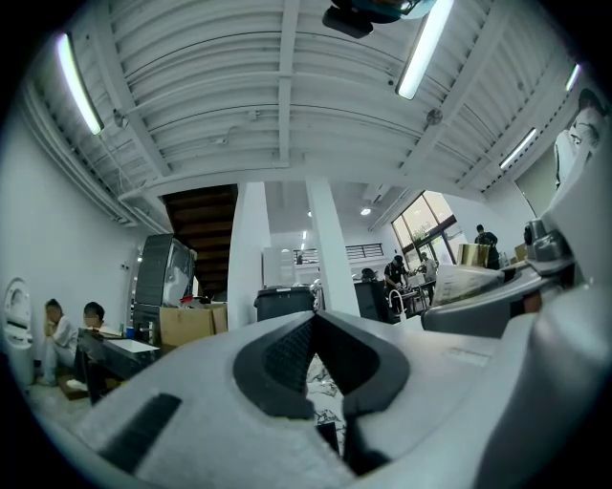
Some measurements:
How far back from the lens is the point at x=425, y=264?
3.54 metres
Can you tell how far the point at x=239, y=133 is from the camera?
1.26 metres
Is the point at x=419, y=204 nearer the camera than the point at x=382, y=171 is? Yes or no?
no
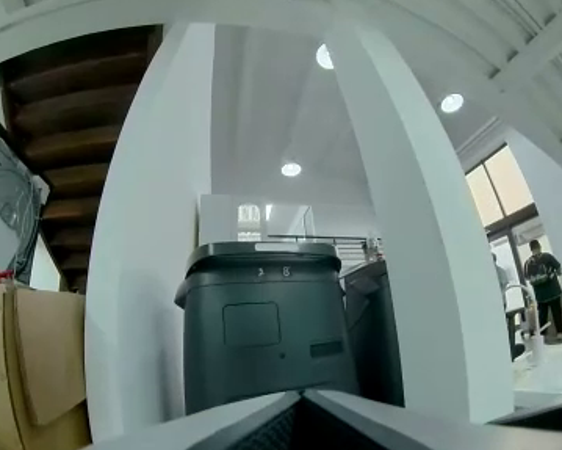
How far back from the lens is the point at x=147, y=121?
0.75 metres
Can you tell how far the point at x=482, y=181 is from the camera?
4.68 metres
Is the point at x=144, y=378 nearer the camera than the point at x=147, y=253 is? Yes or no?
yes
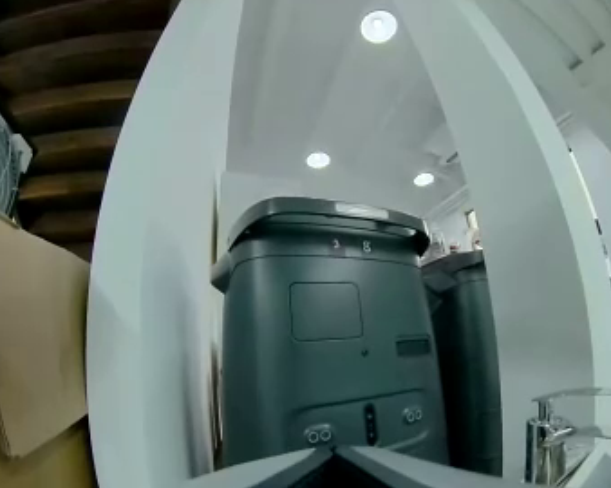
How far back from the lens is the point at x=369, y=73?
4.16 metres
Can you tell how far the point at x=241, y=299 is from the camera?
0.56 metres
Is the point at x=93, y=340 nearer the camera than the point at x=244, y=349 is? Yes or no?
yes
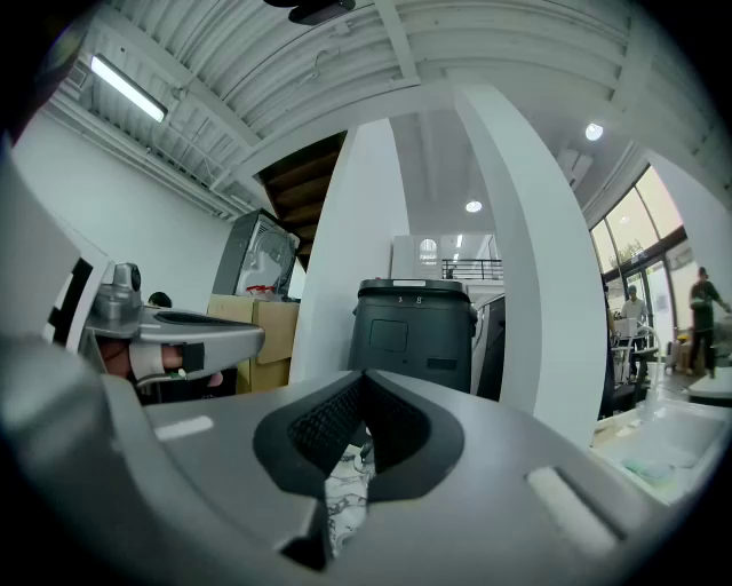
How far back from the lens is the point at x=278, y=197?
1.92 metres
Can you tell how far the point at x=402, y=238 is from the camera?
1.87 metres
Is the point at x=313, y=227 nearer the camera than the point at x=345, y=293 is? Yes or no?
no
